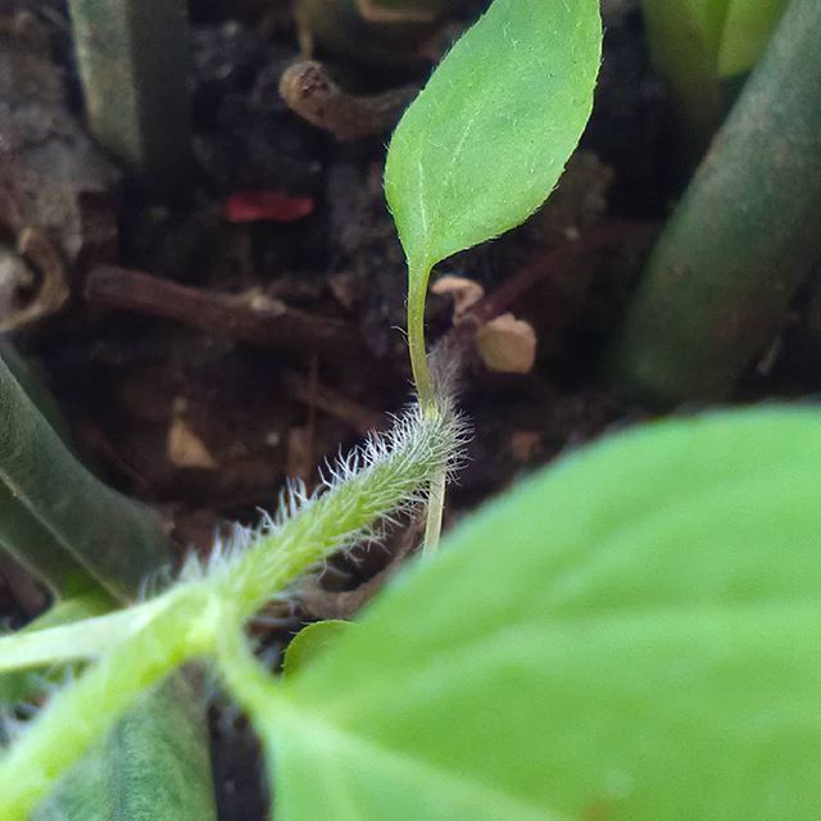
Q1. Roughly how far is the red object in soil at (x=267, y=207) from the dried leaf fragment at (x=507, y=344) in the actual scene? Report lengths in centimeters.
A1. 3.1 cm

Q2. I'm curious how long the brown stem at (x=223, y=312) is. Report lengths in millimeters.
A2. 29 mm

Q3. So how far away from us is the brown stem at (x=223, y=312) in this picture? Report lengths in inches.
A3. 5.6 in

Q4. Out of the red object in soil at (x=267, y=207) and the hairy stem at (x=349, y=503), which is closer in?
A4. The hairy stem

